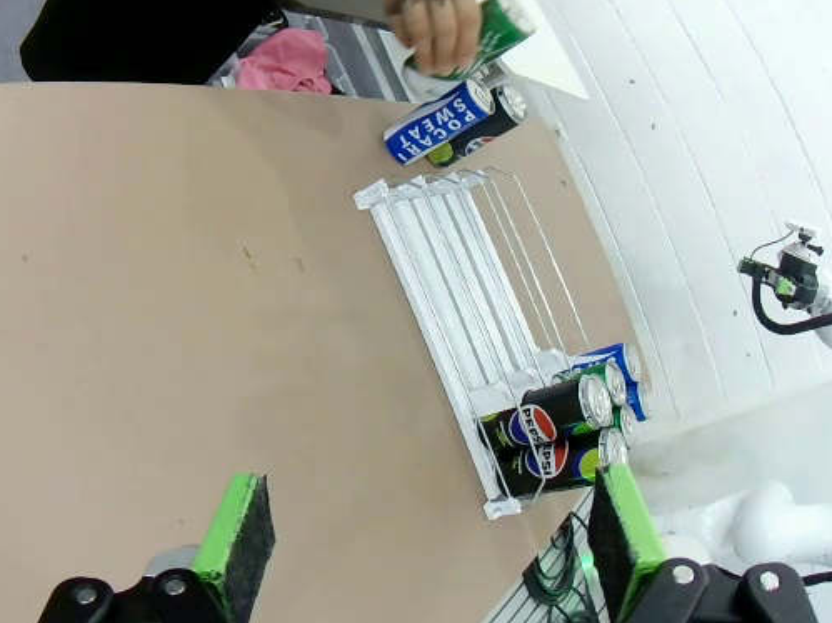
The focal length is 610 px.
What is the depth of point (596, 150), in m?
1.977
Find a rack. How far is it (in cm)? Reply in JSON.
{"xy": [499, 322], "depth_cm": 73.8}
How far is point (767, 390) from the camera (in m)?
1.687
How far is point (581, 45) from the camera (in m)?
1.933
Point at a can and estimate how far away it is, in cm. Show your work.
Position in the image: (432, 124)
Edges: (388, 150), (489, 91)
Size in the image = sqrt((489 - 388)^2 + (150 - 91)^2) = 117 px
Actual size: about 13.8 cm
Distance = focal length * actual size / size in the image = 610 * 13.8 / 117 = 71.9 cm
